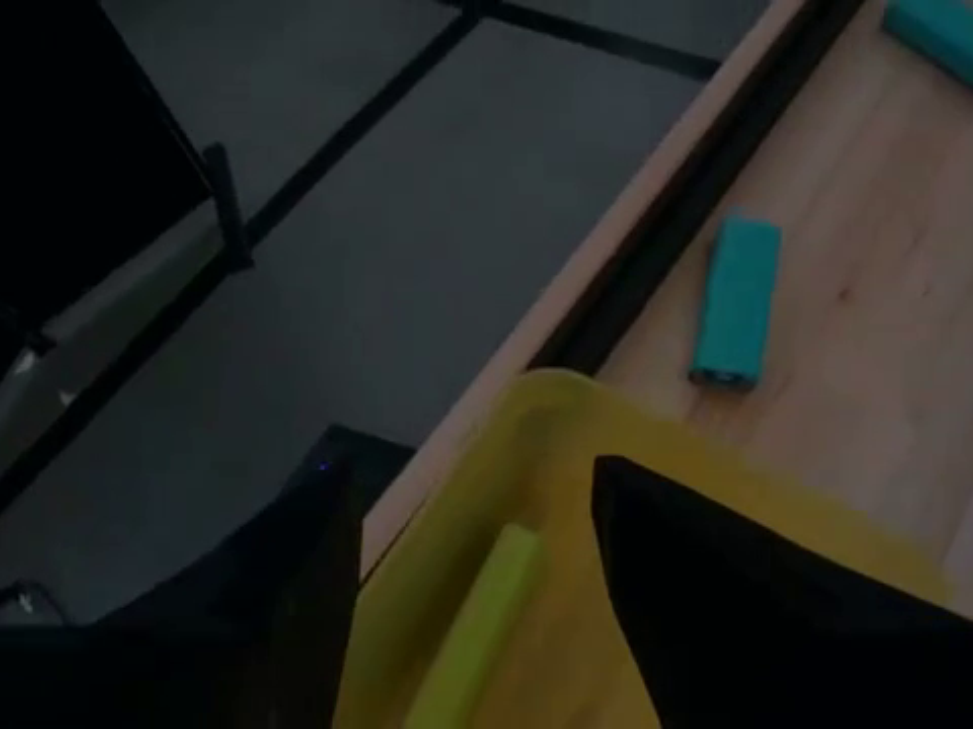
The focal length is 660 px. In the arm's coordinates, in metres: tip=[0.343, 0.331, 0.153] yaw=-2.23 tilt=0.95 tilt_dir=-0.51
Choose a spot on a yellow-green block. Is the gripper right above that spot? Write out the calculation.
Yellow-green block: pixel (479, 616)
Spot straight below the gripper: (532, 644)
Gap right in the image: about -0.016 m
Gap up in the image: about 0.006 m
Image right, in the arm's axes = (cos(yaw), sin(yaw)) = (cos(-2.23), sin(-2.23)) = (-0.612, -0.790)
Image up, in the arm's axes = (-sin(yaw), cos(yaw)) = (0.790, -0.612)
Move = gap right * image right + gap up * image up = -0.016 * (-0.612, -0.790) + 0.006 * (0.790, -0.612) = (0.015, 0.009) m
Target = tip + move = (0.343, 0.331) + (0.015, 0.009) = (0.358, 0.340) m
Distance to move = sqrt(0.015^2 + 0.009^2) = 0.017 m
Lined up (within 0.02 m)? 0.017 < 0.02, so yes
